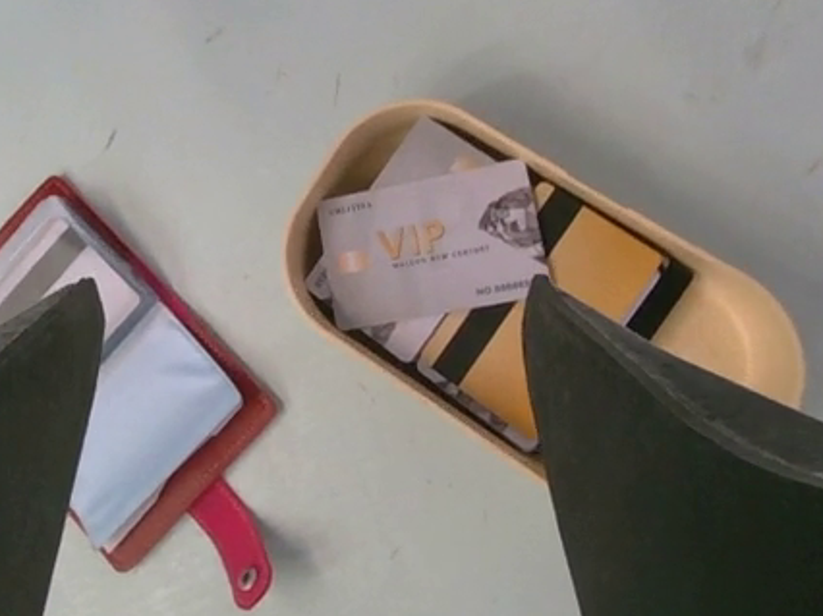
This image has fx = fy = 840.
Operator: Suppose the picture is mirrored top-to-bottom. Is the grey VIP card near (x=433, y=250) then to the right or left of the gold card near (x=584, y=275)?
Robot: Left
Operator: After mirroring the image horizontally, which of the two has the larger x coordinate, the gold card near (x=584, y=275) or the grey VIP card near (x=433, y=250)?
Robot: The grey VIP card
